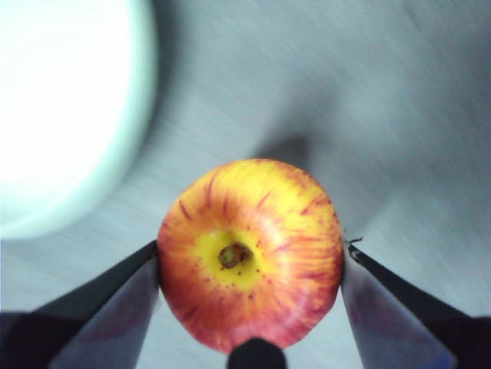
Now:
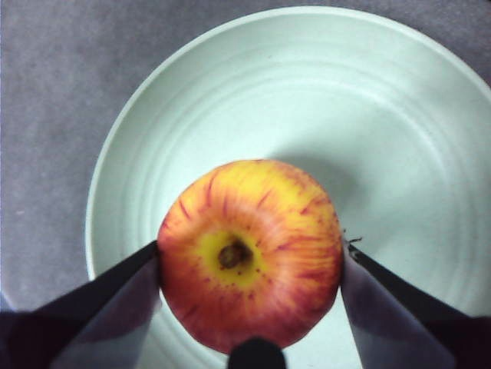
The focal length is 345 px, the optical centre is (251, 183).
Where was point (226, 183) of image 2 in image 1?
moved
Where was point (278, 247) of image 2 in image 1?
moved
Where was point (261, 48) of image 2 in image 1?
out of view
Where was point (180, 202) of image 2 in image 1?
moved
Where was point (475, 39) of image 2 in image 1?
out of view
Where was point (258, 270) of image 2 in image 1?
moved
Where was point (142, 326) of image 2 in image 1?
on the gripper
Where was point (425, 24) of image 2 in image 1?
out of view
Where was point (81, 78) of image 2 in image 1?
out of view
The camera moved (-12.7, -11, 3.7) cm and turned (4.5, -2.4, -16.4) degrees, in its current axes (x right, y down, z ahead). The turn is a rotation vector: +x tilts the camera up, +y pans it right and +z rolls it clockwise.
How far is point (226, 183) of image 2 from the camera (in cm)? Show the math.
In image 1: it moved, so can't triangulate
Depth ≈ 10.8 cm
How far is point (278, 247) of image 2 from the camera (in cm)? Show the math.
In image 1: it moved, so can't triangulate
Depth ≈ 10.1 cm
